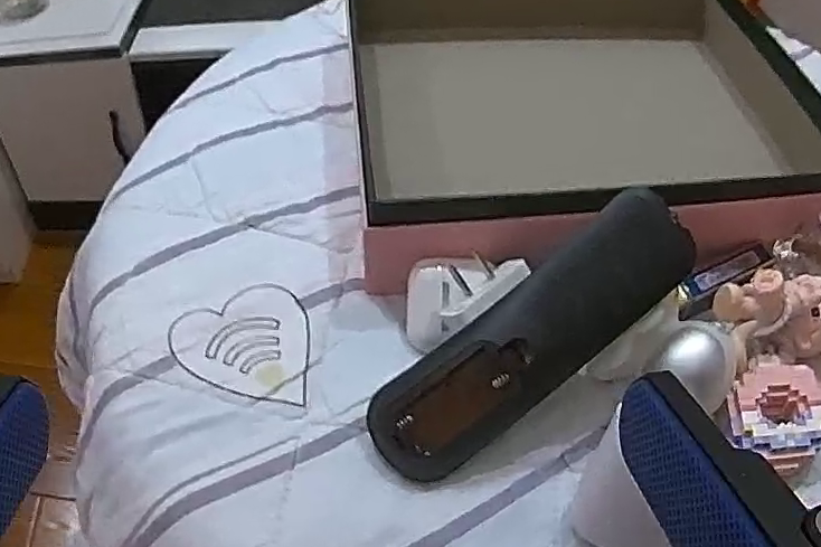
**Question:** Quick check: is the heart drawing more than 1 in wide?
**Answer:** Yes.

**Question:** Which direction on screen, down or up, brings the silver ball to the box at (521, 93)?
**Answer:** up

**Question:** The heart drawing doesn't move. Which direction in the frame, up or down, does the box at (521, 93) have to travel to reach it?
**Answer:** down

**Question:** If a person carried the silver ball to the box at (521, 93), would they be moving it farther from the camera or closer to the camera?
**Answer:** farther

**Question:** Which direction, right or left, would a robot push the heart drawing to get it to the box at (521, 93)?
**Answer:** right

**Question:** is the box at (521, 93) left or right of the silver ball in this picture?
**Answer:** left

